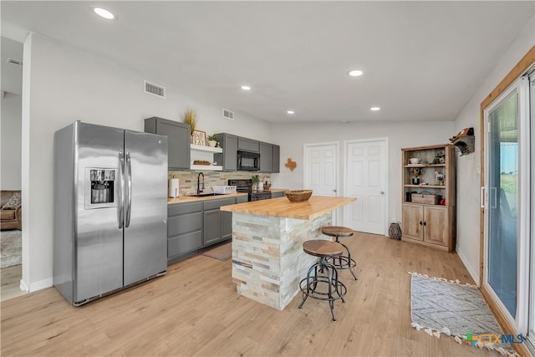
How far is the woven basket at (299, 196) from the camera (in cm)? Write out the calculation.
Opposite edges: (285, 194), (312, 194)
Real size ≈ 32.4 cm
Size in pixels = 312 − 285 = 27 px
Focal length ≈ 240 px
Distance = focal length × real size ÷ size in pixels = 240 × 32.4 ÷ 27 = 288.0 cm
